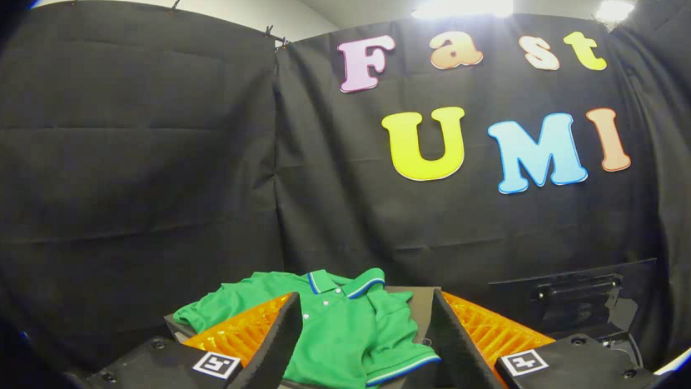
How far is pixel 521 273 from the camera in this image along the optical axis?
79.7 cm

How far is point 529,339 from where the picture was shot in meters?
0.075

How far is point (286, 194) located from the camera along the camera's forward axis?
1087 millimetres

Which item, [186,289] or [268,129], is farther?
[268,129]

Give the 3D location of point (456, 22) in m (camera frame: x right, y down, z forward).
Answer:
(0.506, -0.943, 0.964)

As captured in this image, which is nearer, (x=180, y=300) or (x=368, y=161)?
(x=180, y=300)

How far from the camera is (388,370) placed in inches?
8.89

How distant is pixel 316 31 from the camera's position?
2.141 meters

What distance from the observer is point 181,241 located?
2.536 ft

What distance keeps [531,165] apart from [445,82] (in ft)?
1.683

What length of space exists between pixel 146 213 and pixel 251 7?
1615 mm

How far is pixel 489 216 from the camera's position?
2.851 feet

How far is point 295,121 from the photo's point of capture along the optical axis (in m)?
1.104

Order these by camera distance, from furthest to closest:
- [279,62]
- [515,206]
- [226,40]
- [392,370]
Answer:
1. [279,62]
2. [226,40]
3. [515,206]
4. [392,370]

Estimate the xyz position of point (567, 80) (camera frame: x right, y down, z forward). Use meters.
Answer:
(0.913, -0.549, 0.753)

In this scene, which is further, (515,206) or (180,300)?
(515,206)

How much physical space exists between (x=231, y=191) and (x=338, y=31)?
1002mm

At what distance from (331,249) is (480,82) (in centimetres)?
98.6

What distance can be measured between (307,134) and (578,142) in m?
1.095

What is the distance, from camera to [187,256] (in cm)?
77.9

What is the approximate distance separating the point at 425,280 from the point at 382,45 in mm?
1168

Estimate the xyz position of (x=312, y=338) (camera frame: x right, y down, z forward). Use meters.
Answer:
(-0.044, 0.199, 0.285)

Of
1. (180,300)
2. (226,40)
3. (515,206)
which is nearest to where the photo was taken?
(180,300)
